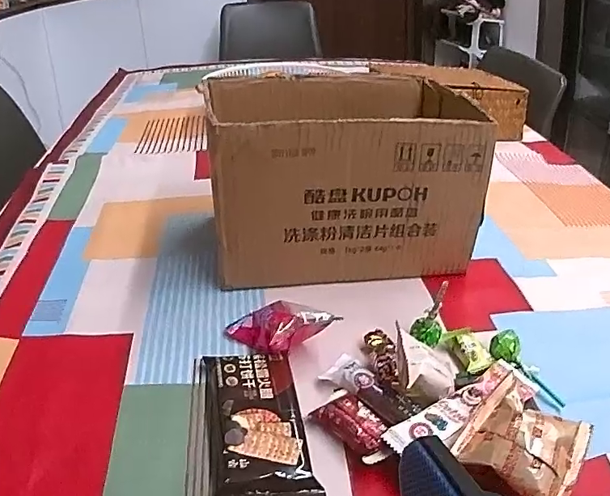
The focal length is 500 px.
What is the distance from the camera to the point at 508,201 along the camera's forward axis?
60.3cm

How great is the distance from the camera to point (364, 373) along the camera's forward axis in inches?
12.82

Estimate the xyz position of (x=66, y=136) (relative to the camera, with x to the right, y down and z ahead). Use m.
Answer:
(-0.414, -0.209, 0.800)

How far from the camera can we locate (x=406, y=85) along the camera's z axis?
49.4 centimetres

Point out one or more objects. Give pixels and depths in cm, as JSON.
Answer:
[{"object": "long dark biscuit pack", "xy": [261, 429], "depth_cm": 28.4}]

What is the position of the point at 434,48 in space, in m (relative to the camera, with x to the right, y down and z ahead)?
(0.727, -1.059, 2.457)

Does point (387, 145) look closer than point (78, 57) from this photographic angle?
Yes

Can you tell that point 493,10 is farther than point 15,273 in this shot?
Yes

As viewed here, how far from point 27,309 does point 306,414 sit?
0.26 meters

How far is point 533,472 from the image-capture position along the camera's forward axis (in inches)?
9.47

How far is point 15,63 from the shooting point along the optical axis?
5.056ft

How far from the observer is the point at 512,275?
465 mm

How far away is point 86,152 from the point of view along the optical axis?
690mm

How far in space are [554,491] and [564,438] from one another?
0.106 ft

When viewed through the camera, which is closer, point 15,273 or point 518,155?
point 15,273

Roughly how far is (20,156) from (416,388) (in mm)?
985

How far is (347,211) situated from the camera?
15.55 inches

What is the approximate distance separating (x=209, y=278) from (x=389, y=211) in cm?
16.8
